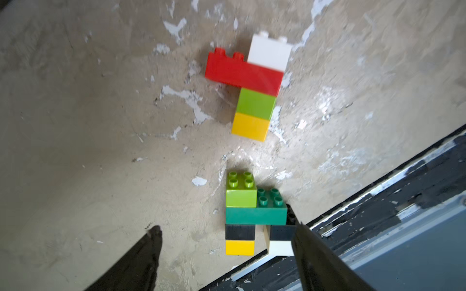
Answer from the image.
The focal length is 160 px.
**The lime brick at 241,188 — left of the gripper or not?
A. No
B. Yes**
A. No

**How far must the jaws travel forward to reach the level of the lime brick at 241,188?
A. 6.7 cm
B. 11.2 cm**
A. 6.7 cm

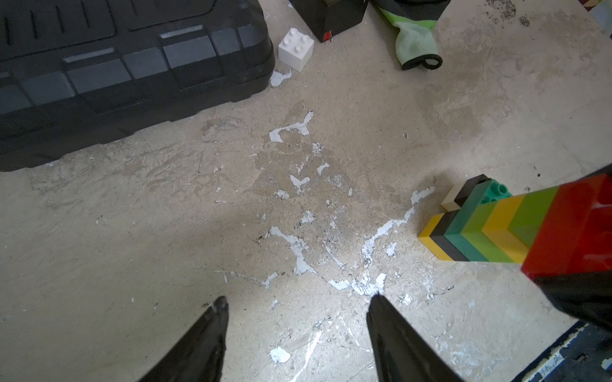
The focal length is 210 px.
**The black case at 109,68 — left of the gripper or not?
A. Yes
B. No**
A. Yes

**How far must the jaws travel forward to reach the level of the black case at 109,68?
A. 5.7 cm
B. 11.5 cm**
B. 11.5 cm

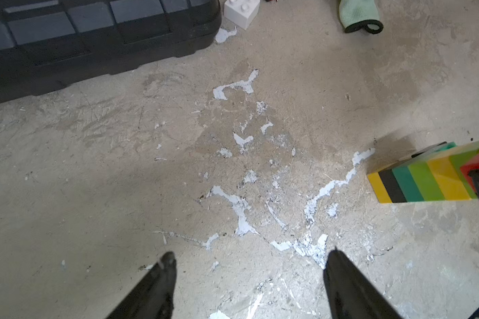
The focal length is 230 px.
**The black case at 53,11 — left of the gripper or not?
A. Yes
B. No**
A. Yes

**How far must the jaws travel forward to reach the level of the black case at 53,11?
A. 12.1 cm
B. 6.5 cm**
A. 12.1 cm

